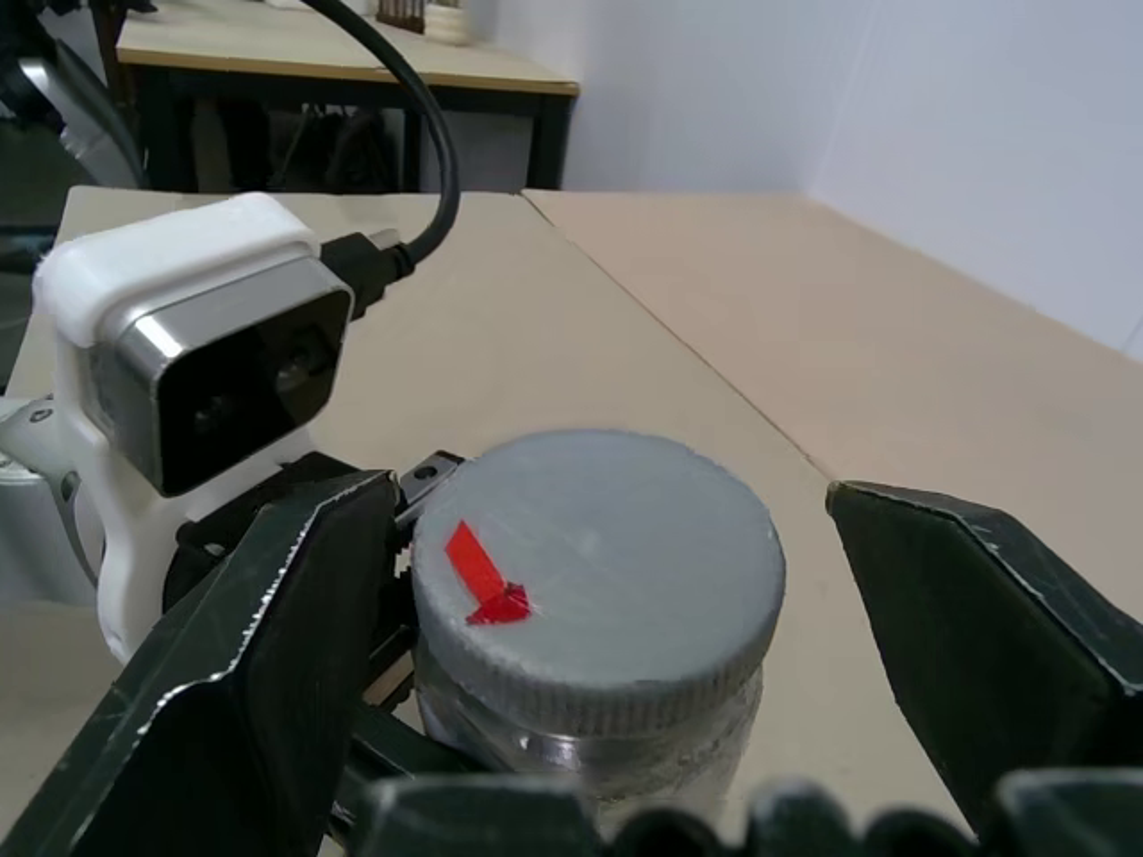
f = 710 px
> In the real world, how wide is the grey lid? Answer in a sentence.
The physical width of the grey lid comes out to 4.5 cm.
> Depth reading at the grey lid? Answer in a sentence.
The distance between the lens and the grey lid is 8.7 cm.
